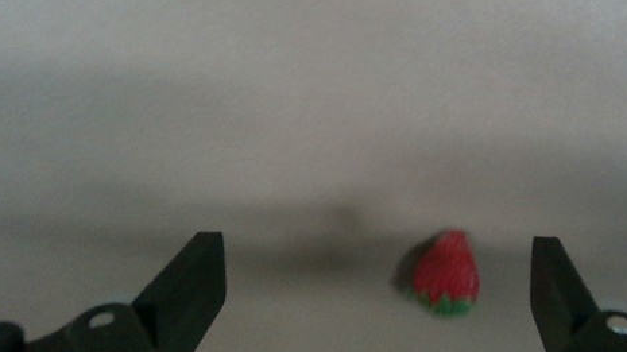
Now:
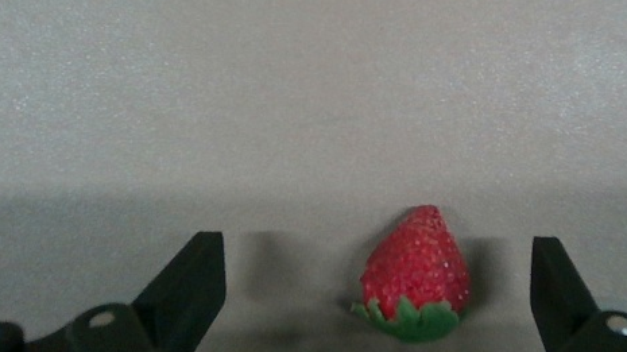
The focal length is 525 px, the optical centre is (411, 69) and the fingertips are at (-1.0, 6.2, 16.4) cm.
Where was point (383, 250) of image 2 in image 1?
[419, 265]
